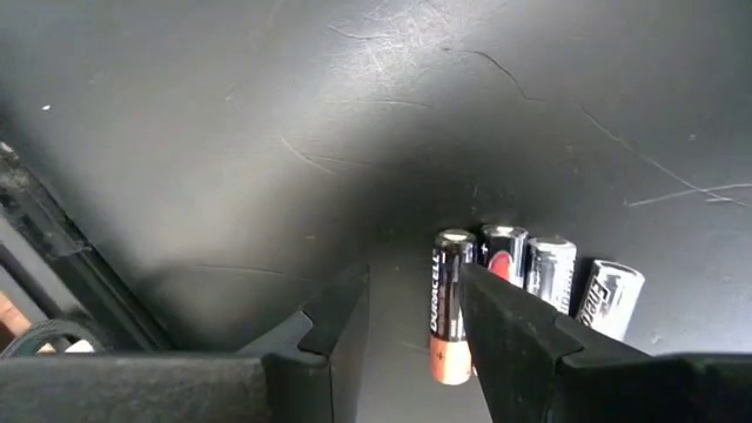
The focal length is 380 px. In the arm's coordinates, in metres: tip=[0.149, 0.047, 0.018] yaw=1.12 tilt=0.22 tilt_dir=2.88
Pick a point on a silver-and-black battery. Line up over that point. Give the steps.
Silver-and-black battery: at (505, 239)
Going straight down, the gripper lands at: (412, 265)
Error right in the picture: about 0.025 m
Error up in the picture: about 0.012 m
Picture right, in the arm's axes = (cos(yaw), sin(yaw)) = (cos(1.12), sin(1.12)) = (0.436, 0.900)
Picture up, in the arm's axes = (-sin(yaw), cos(yaw)) = (-0.900, 0.436)
Move = error right * picture right + error up * picture up = 0.025 * (0.436, 0.900) + 0.012 * (-0.900, 0.436) = (0.000, 0.028) m
New position = tip + move = (0.149, 0.047) + (0.000, 0.028) = (0.149, 0.075) m
Distance to move = sqrt(0.000^2 + 0.028^2) = 0.028 m
Already lined up (within 0.02 m)? 0.028 >= 0.02, so no
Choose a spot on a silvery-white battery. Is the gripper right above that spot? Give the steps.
Silvery-white battery: at (552, 250)
Going straight down, the gripper lands at: (412, 265)
Error right in the picture: about 0.039 m
Error up in the picture: about 0.009 m
Picture right, in the arm's axes = (cos(yaw), sin(yaw)) = (cos(1.12), sin(1.12)) = (0.436, 0.900)
Picture up, in the arm's axes = (-sin(yaw), cos(yaw)) = (-0.900, 0.436)
Move = error right * picture right + error up * picture up = 0.039 * (0.436, 0.900) + 0.009 * (-0.900, 0.436) = (0.009, 0.039) m
New position = tip + move = (0.149, 0.047) + (0.009, 0.039) = (0.158, 0.086) m
Distance to move = sqrt(0.009^2 + 0.039^2) = 0.040 m
Lined up (within 0.02 m)? 0.040 >= 0.02, so no
